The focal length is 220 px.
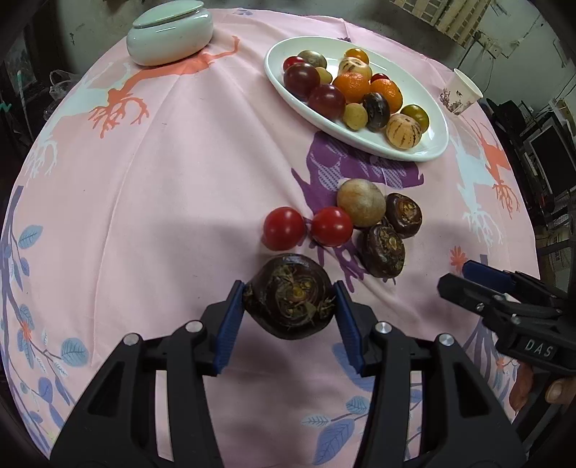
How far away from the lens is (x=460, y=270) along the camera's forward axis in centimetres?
19.0

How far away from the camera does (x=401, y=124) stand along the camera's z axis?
0.189m

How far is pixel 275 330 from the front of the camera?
102 mm

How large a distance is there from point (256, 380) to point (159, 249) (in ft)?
0.396

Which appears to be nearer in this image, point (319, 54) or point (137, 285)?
point (137, 285)

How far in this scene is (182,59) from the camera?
8.85 inches

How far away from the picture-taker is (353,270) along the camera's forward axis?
0.551ft

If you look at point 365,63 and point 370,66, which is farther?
point 370,66

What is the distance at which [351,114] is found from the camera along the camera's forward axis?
0.644ft

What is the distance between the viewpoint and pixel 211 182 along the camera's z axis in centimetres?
17.0

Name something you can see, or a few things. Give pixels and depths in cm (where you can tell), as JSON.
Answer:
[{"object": "pink printed cloth", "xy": [162, 198], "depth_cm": 15.8}, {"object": "dark water chestnut", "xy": [291, 295]}, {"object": "white oval plate", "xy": [426, 145], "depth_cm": 22.4}, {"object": "paper cup", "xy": [460, 91]}, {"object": "pale green lidded bowl", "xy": [169, 34]}, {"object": "tan round fruit", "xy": [361, 202], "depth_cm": 15.7}]

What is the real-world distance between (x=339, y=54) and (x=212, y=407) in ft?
1.483

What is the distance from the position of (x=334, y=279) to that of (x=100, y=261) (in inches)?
7.60

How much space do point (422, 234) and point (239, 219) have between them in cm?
17.6

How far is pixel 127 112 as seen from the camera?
17.7 cm

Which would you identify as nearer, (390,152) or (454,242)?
(390,152)

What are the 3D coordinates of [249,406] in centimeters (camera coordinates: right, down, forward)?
(-2.8, 13.0, 12.1)

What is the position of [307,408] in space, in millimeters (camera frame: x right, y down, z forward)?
(15, 137, 128)
